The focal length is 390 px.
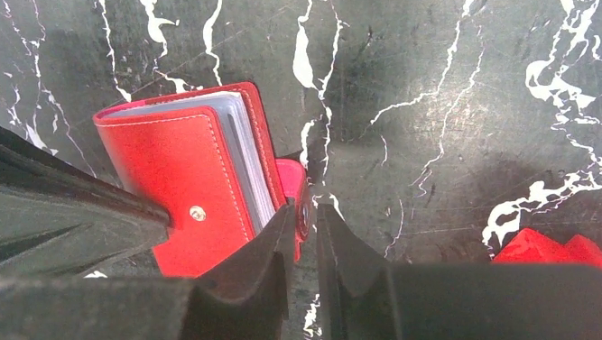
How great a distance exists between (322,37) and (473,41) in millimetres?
62

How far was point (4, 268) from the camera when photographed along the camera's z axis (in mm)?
156

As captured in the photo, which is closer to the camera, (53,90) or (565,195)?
(565,195)

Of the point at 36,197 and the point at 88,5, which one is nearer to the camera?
the point at 36,197

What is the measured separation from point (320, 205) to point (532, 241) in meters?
0.112

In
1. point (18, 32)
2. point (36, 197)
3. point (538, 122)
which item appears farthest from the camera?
point (18, 32)

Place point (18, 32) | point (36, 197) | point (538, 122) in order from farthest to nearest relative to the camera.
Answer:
point (18, 32), point (538, 122), point (36, 197)

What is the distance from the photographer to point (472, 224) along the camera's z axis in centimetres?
19.6

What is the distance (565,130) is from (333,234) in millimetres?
126

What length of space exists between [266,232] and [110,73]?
13.4 cm

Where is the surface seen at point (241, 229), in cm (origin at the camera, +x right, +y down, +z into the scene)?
(-2.8, 2.8, 18.7)

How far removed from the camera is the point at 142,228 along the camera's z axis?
0.591 ft

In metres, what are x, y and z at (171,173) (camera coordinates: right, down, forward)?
(-0.059, 0.002, 0.180)

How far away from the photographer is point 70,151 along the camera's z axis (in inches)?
8.66

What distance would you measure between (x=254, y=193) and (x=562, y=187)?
14.3 centimetres

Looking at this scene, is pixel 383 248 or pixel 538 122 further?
pixel 383 248

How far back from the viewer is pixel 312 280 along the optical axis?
0.233 meters

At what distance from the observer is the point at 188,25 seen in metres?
0.175

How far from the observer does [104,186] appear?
17.5 centimetres

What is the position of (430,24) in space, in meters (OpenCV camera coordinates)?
(0.053, -0.059, 0.156)

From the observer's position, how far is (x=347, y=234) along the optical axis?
0.107 m

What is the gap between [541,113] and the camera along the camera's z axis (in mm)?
164
